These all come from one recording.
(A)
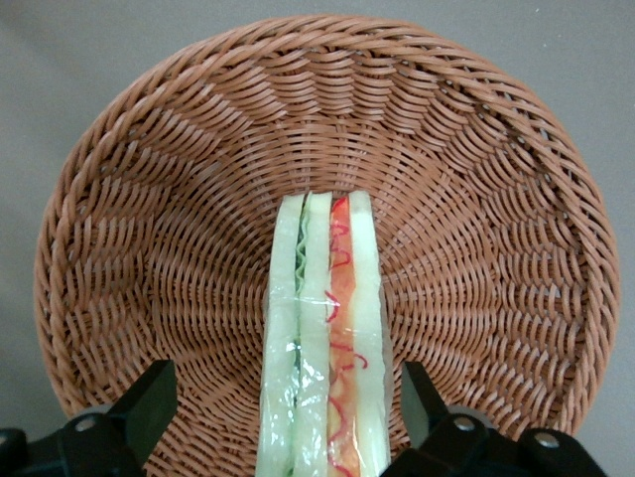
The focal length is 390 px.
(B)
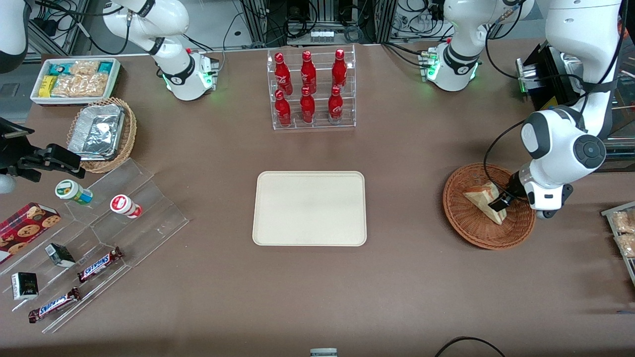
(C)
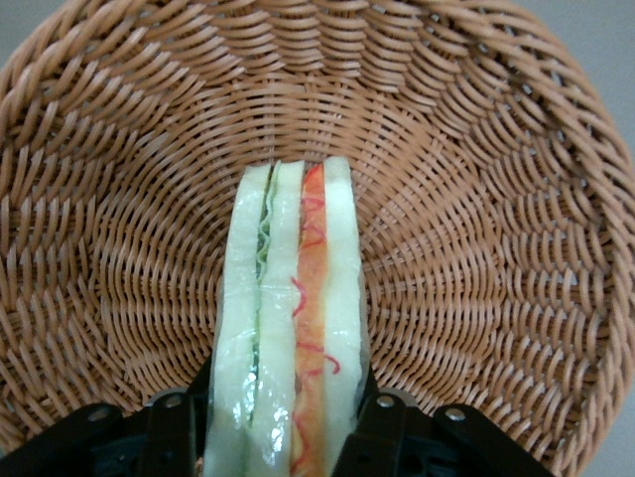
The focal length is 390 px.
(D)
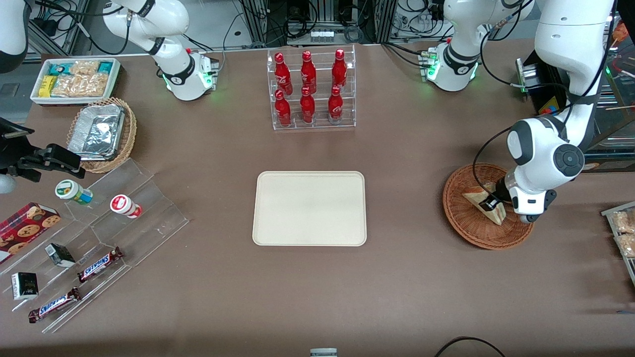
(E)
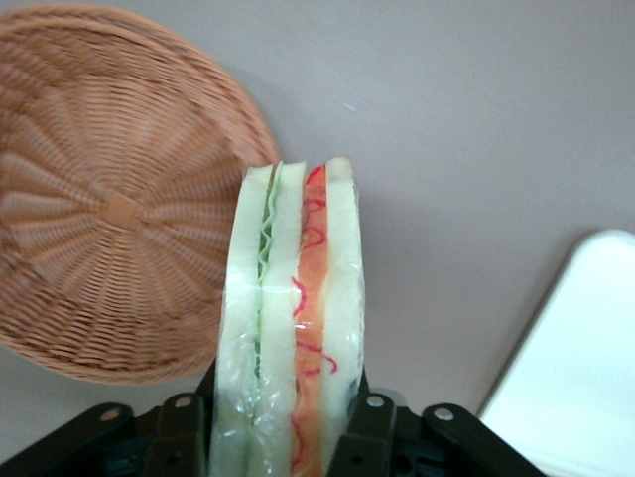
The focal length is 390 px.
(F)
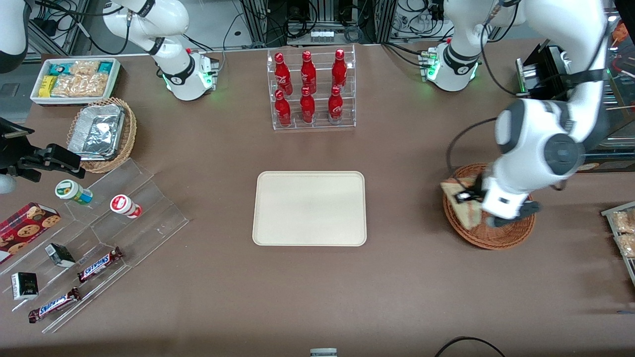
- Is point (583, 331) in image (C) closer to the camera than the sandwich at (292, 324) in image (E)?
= No
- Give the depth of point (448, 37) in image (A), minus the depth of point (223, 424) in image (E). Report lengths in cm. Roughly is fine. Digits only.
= 10
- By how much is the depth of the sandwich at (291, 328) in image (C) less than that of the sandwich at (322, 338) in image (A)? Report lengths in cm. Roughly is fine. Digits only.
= 4
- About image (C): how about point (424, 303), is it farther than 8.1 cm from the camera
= Yes
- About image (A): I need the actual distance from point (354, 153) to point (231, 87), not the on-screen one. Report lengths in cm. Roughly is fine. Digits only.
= 7
